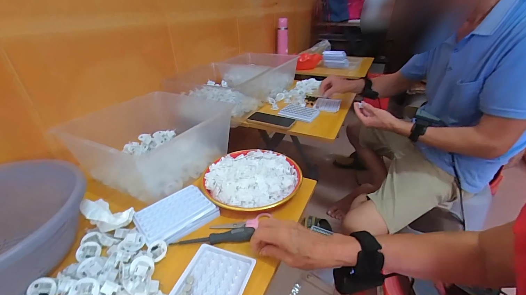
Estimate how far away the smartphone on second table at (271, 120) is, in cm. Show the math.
Edges: (250, 115), (293, 124)
Real span across the view ≈ 15.7 cm
Span in pixels = sqrt((293 - 250)^2 + (124 - 115)^2) = 44 px
Focal length ≈ 240 px
Depth = focal length * real span / span in pixels = 240 * 15.7 / 44 = 85.6 cm
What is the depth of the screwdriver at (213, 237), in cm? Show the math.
Edges: (169, 245), (254, 230)
Real span across the view ≈ 14.9 cm
Span in pixels = sqrt((254 - 169)^2 + (245 - 230)^2) = 86 px
Depth = focal length * real span / span in pixels = 240 * 14.9 / 86 = 41.6 cm
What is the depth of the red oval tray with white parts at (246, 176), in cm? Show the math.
Edges: (203, 182), (301, 176)
Real span across the view ≈ 22.2 cm
Span in pixels = sqrt((301 - 203)^2 + (182 - 176)^2) = 98 px
Depth = focal length * real span / span in pixels = 240 * 22.2 / 98 = 54.4 cm
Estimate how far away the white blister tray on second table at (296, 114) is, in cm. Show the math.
Edges: (281, 109), (316, 117)
Real span across the view ≈ 13.6 cm
Span in pixels = sqrt((316 - 281)^2 + (117 - 109)^2) = 36 px
Depth = focal length * real span / span in pixels = 240 * 13.6 / 36 = 90.7 cm
